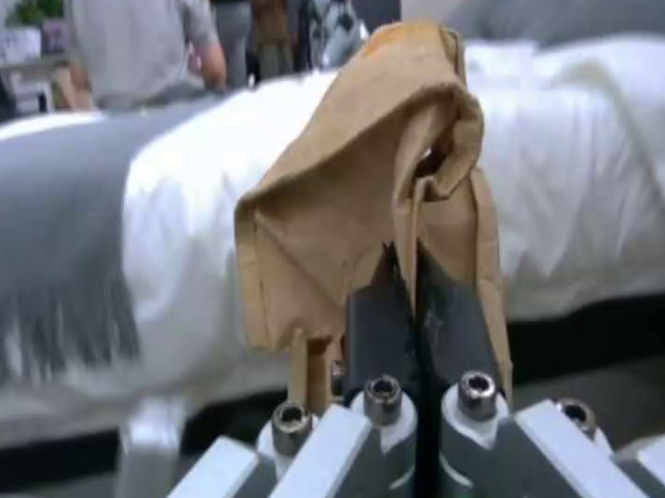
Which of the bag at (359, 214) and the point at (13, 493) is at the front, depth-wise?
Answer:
The bag at (359, 214)
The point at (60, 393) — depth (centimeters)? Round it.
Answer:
61 cm
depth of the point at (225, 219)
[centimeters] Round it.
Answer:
59 cm
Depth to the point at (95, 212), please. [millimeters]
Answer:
616 mm
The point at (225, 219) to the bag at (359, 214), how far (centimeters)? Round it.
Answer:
46 cm
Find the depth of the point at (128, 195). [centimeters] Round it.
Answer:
62 cm
